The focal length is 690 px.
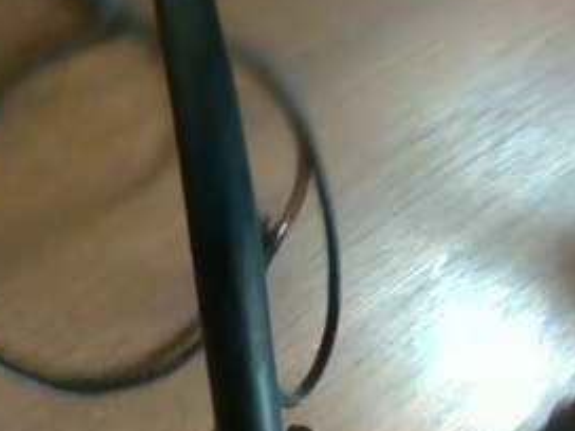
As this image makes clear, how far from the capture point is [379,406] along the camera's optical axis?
0.36 metres

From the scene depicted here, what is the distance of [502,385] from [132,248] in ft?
0.77

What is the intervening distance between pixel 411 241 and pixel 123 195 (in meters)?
0.15

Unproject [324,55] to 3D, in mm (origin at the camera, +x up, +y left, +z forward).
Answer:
(75, -17, 325)

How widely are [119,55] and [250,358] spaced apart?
9.60 inches

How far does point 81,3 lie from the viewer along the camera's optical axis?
0.28 meters

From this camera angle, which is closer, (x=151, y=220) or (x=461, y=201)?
(x=151, y=220)

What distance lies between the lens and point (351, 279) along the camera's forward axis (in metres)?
0.35

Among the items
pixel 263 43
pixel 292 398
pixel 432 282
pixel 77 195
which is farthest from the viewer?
pixel 432 282

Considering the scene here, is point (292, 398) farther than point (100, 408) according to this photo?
Yes

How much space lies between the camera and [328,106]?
1.079 ft

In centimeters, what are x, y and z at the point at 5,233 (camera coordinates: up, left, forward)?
(-0.7, 11.4, 27.5)

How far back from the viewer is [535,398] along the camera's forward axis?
41.2 centimetres

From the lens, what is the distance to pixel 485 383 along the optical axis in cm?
39.4

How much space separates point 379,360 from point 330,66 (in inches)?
6.02

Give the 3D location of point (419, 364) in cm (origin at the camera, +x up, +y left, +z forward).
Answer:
(-8.1, -7.1, 37.2)

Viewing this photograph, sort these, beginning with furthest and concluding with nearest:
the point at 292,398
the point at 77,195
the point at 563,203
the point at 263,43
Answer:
the point at 563,203, the point at 292,398, the point at 263,43, the point at 77,195

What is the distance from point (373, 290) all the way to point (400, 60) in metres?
0.12

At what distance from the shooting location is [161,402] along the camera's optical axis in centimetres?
31.3

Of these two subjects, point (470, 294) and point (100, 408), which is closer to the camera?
point (100, 408)

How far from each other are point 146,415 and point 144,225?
0.09 m

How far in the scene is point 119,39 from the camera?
11.21 inches

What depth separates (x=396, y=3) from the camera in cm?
33.7
